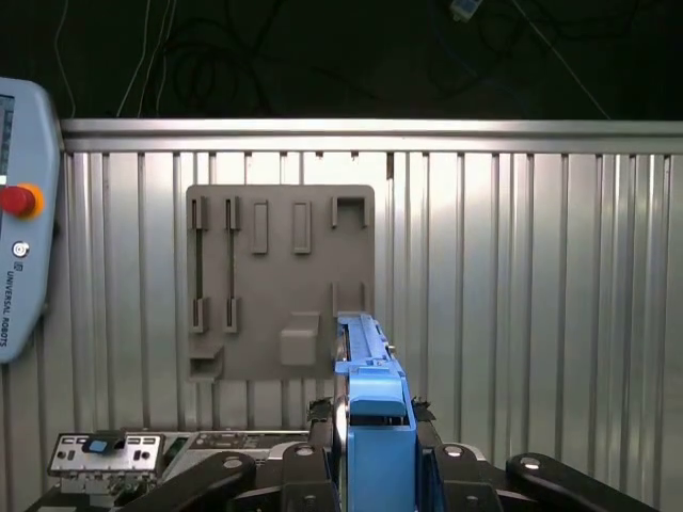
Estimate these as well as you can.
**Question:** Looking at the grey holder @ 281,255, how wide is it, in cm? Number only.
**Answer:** 20.0

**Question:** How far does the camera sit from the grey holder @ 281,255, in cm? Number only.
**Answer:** 46.5

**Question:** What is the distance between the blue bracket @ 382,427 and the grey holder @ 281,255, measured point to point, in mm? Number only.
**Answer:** 349

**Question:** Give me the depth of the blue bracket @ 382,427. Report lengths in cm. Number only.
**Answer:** 13.0

